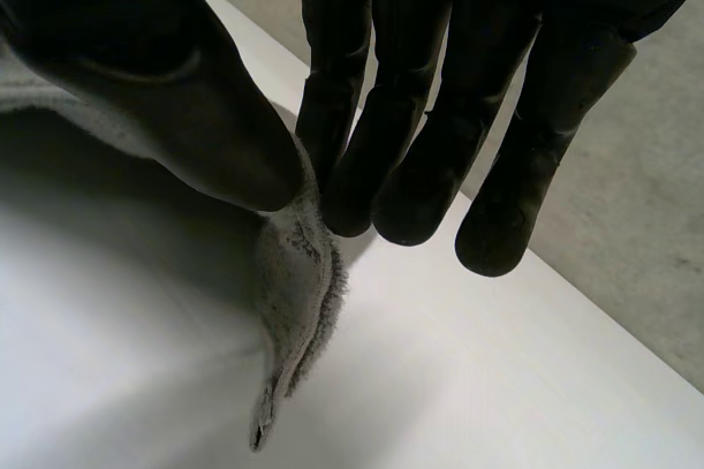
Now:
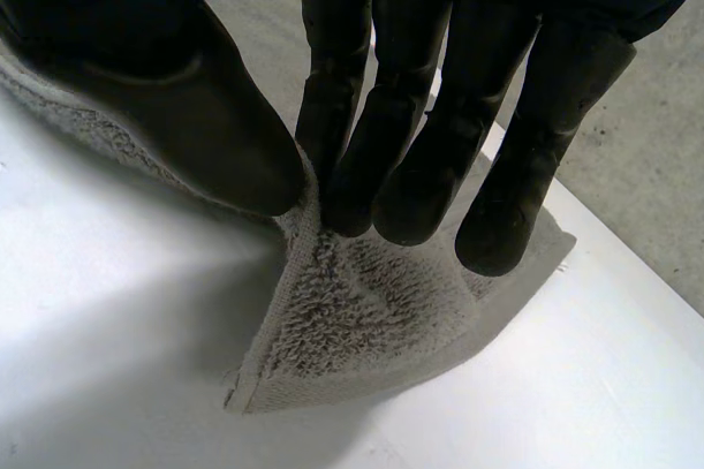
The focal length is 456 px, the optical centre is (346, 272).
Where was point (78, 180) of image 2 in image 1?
[32, 260]
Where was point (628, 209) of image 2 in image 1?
[567, 249]
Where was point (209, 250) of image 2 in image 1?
[154, 316]
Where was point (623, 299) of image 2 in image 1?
[565, 334]
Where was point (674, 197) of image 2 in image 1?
[606, 237]
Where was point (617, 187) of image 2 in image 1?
[555, 230]
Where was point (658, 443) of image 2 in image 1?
[596, 468]
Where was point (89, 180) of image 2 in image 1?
[42, 259]
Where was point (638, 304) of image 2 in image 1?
[580, 338]
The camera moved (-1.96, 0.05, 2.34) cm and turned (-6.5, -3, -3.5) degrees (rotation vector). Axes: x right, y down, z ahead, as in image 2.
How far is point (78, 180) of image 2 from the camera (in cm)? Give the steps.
Same point in image 1: (32, 260)
Lens distortion: small
Without the rotation = (32, 260) rotated by (6.5, 3, 3.5) degrees = (65, 191)
Parallax in x = 65 − 78 = -13 px
Pixels from centre = 65 − 346 = -281 px
Depth = (focal length × move right − pixels from centre × move ahead) / parallax = (456 × (-1.96) − (-281) × 2.34) / (-13) = (-893.76 − (-657.54)) / (-13) = -236.22 / (-13) = 18.2 cm
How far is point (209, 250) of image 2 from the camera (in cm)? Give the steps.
Same point in image 1: (154, 316)
Lens distortion: small
Without the rotation = (154, 316) rotated by (6.5, 3, 3.5) degrees = (181, 253)
Parallax in x = 181 − 209 = -28 px
Pixels from centre = 181 − 346 = -165 px
Depth = (focal length × move right − pixels from centre × move ahead) / parallax = (456 × (-1.96) − (-165) × 2.34) / (-28) = (-893.76 − (-386.1)) / (-28) = -507.66 / (-28) = 18.1 cm
